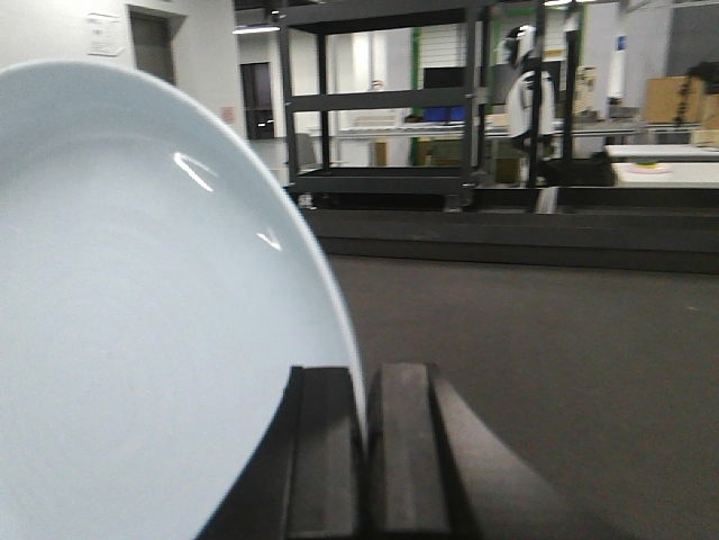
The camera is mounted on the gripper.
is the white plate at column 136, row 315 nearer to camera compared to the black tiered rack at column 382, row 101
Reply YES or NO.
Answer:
YES
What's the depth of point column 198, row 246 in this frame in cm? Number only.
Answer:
16.7
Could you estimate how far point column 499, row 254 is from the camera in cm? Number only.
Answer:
108.4
